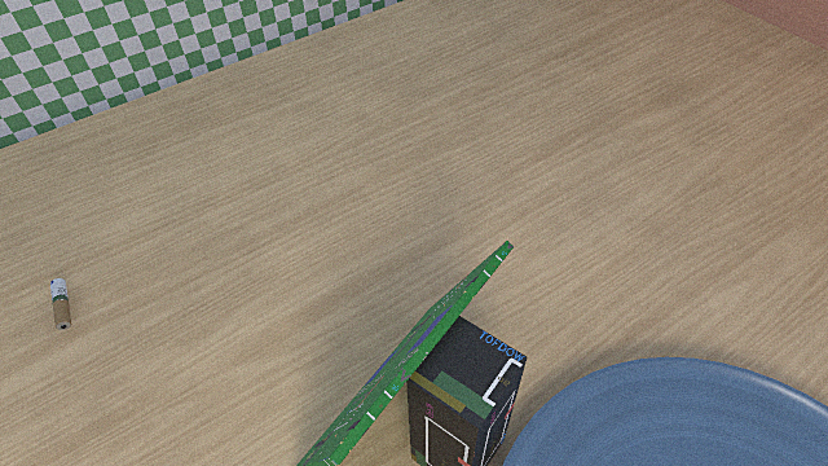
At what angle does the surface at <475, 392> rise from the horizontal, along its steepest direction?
Roughly 0 deg
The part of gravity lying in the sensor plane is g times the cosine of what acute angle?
Roughly 50 deg
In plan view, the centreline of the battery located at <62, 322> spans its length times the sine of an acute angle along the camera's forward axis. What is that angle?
Roughly 63 deg
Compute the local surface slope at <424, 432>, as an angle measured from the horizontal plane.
Roughly 90 deg
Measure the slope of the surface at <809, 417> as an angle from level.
Roughly 24 deg
